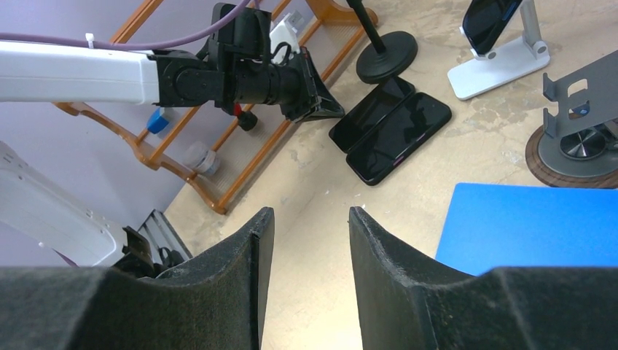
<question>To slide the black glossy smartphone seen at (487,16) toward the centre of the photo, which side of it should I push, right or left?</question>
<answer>right</answer>
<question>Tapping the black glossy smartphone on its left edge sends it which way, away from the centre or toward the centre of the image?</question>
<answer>away from the centre</answer>
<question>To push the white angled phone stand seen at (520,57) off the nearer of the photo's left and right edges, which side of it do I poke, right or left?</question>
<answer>left</answer>
